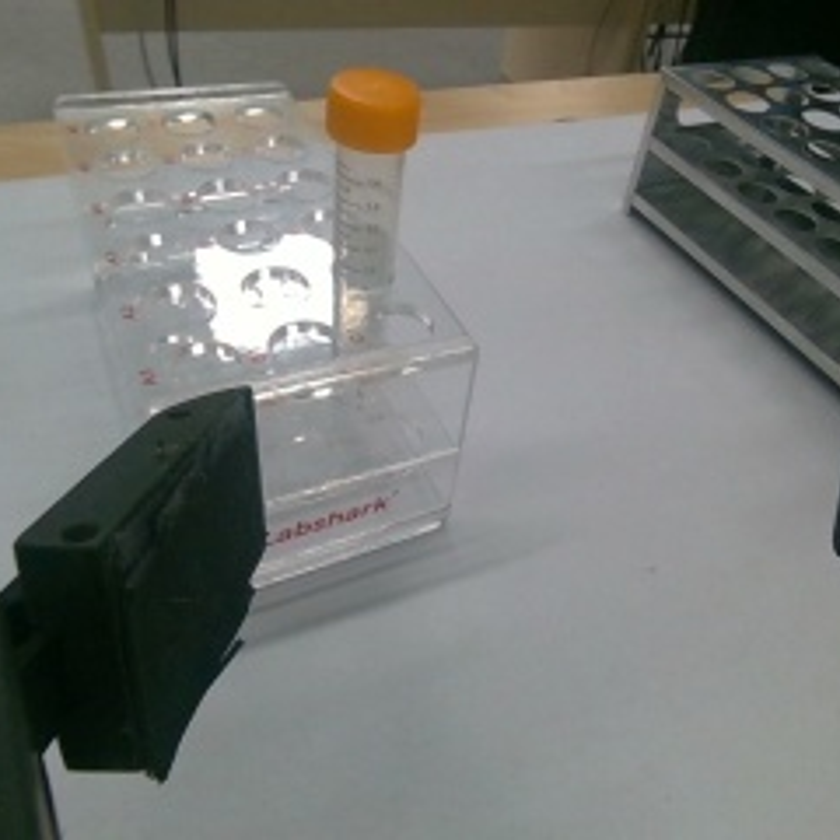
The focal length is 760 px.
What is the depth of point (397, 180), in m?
0.178
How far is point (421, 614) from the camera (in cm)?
21.4
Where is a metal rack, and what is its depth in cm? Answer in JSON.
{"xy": [796, 166], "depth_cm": 29.5}
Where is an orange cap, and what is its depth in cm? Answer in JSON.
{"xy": [372, 96], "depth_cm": 16.6}
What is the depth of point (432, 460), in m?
0.210
